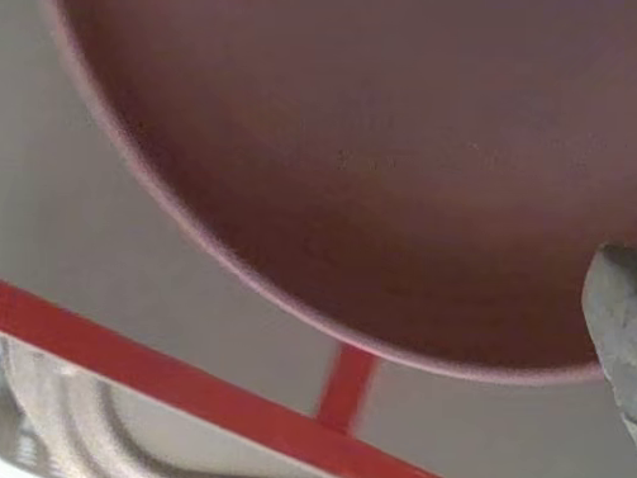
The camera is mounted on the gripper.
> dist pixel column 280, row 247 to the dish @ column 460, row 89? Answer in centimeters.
5.8
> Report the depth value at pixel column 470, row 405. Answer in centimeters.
18.4
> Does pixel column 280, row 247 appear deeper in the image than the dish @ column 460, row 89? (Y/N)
N
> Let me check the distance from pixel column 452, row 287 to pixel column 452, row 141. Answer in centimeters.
3.2
